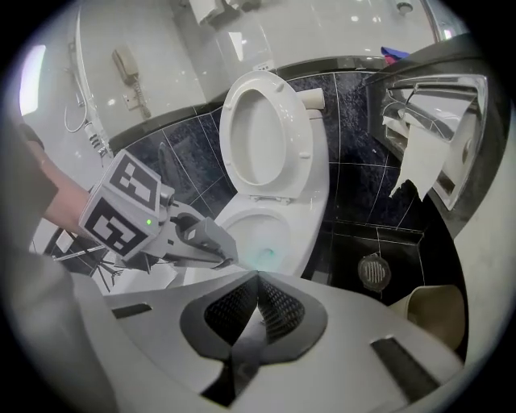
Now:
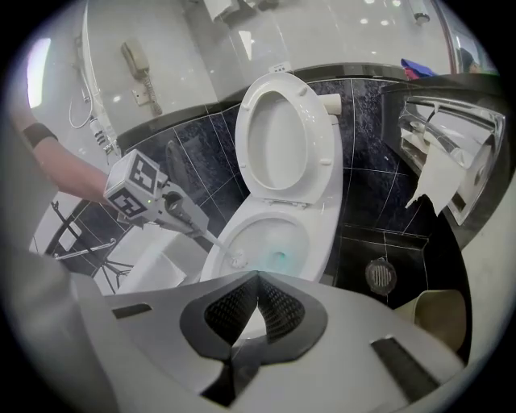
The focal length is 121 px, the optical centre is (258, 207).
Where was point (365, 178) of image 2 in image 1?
[354, 173]
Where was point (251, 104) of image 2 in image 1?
[232, 103]
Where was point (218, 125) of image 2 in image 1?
[206, 125]
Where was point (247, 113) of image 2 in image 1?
[229, 112]
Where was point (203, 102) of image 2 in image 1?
[192, 103]
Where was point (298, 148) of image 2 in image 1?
[279, 143]
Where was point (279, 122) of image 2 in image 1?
[260, 119]
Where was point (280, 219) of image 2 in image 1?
[266, 215]
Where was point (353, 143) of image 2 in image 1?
[339, 138]
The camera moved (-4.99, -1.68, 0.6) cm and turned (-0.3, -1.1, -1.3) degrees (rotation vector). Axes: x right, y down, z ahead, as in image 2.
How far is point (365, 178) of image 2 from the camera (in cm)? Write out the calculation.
Match in image 1: (354, 173)
Lens distortion: too large to triangulate
Depth by eye ≈ 48.9 cm
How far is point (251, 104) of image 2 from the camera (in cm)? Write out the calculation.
Match in image 1: (232, 103)
Lens distortion: too large to triangulate
Depth by eye ≈ 33.1 cm
